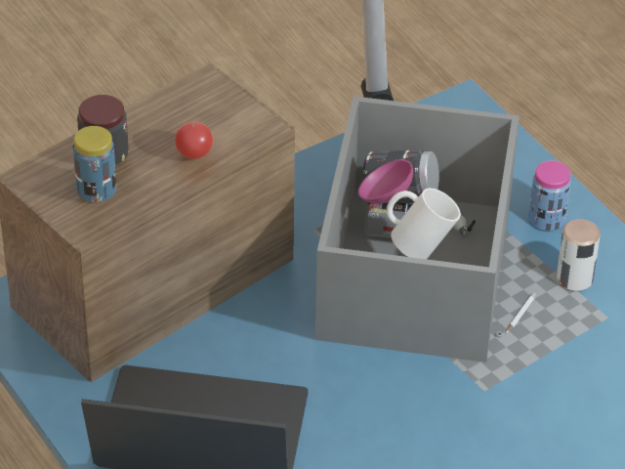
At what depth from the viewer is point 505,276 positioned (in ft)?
12.967

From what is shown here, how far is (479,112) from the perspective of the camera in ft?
12.909

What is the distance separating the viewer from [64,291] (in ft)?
12.000

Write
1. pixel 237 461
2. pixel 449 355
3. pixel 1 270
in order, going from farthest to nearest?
pixel 1 270 > pixel 449 355 > pixel 237 461

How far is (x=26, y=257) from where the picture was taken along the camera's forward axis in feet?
12.192

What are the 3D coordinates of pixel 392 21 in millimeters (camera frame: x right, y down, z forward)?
(210, -559, 5791)

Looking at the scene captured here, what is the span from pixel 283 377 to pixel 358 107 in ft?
1.731

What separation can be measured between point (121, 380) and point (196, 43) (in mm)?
2107

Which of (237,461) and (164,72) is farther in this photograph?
(164,72)

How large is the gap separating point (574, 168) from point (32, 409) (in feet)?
6.791

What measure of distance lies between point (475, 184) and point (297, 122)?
4.940 feet

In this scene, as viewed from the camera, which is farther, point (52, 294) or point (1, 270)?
point (1, 270)

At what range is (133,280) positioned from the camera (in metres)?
3.678

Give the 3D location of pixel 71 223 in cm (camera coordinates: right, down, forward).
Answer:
(-39.2, -1.8, 358.4)

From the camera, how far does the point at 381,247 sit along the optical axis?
3.995m

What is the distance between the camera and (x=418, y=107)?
394.2 centimetres

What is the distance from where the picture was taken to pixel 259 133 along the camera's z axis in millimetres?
3746
